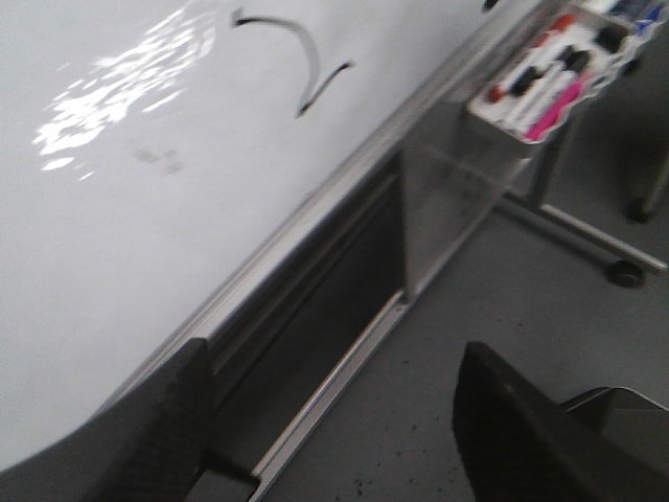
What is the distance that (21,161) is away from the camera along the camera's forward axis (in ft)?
0.82

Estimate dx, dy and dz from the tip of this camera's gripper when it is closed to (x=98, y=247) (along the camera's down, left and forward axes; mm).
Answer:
(-24, 123, 155)

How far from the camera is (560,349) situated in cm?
109.0

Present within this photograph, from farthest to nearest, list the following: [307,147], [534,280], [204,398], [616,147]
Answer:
1. [616,147]
2. [534,280]
3. [307,147]
4. [204,398]

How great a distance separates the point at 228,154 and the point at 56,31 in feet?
0.34

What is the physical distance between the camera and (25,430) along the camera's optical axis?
0.26 meters

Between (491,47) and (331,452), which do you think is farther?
(331,452)

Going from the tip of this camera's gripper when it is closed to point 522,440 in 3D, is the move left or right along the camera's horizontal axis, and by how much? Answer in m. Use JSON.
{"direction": "right", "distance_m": 0.030}

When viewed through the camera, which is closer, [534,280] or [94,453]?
[94,453]

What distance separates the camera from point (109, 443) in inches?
2.79

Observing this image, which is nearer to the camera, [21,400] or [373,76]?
[21,400]

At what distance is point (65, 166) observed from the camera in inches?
10.21

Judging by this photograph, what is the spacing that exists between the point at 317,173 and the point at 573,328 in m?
0.96

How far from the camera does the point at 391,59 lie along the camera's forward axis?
0.35 metres

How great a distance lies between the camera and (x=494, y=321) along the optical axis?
1.14 m

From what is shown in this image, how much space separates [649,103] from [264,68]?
4.620 feet

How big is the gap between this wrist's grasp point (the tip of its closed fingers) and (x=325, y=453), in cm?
102.4

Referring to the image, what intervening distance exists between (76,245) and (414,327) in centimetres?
97.3

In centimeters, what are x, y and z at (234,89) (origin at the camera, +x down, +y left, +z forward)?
(-8.2, 5.8, 30.0)

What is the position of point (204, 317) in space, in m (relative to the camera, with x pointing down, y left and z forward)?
(0.052, 0.077, 0.306)

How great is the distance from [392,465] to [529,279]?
509mm

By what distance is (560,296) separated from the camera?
1.15 metres

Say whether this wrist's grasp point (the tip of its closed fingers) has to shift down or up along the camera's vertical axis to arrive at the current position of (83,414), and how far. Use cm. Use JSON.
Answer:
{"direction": "down", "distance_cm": 6.6}

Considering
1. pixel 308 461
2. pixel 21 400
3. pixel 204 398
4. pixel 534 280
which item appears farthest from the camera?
pixel 534 280

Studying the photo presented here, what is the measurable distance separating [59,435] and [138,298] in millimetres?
81

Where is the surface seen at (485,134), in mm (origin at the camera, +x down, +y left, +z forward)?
(-98, -155, 532)

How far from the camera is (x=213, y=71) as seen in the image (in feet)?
0.96
